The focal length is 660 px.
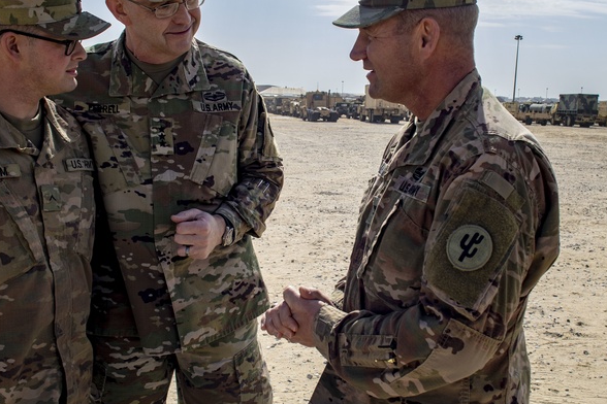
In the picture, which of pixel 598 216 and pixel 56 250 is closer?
pixel 56 250

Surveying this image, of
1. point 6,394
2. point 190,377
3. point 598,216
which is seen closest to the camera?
point 6,394

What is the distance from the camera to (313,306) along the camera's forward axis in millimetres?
2004

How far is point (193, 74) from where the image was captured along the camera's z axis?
103 inches

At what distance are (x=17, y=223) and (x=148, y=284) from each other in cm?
57

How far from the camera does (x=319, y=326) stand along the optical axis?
1935mm

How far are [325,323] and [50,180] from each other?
1.01 m

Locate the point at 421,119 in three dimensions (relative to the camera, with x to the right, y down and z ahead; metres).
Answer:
(0.36, -0.25, 2.01)

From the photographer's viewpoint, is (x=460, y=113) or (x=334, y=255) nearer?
(x=460, y=113)

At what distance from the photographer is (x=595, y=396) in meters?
4.31

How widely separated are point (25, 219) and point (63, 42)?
1.91ft

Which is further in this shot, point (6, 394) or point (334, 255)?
point (334, 255)

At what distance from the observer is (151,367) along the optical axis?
2.50 meters

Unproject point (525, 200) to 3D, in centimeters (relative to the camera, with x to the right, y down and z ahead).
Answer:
(56, 0, 164)

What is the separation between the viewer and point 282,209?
9.94 m

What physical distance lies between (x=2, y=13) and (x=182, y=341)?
126 centimetres

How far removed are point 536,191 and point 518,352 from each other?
1.79 ft

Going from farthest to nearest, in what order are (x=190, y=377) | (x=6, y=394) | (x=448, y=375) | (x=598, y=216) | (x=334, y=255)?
(x=598, y=216), (x=334, y=255), (x=190, y=377), (x=6, y=394), (x=448, y=375)

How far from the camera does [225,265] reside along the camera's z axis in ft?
8.49

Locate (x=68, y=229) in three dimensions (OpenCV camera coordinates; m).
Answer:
(-0.77, 0.09, 2.19)

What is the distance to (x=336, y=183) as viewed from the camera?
41.5ft

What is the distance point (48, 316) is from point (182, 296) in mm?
493

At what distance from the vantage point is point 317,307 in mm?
1995
